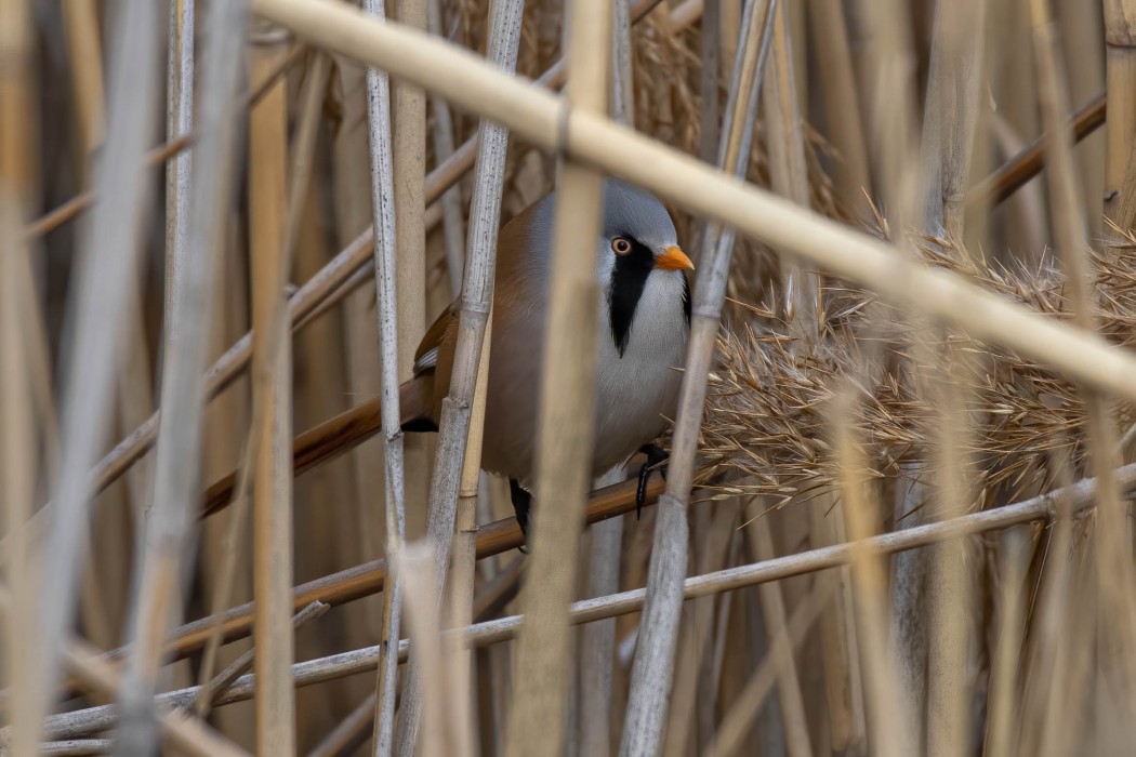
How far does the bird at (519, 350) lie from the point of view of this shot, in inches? around 19.1 inches
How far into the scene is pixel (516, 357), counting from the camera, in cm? around 48.5 centimetres
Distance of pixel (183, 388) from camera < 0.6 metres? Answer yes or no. yes
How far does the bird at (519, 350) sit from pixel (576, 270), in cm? around 18.8 centimetres
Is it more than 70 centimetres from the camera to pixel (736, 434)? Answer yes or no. no
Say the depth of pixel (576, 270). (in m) around 0.299 metres
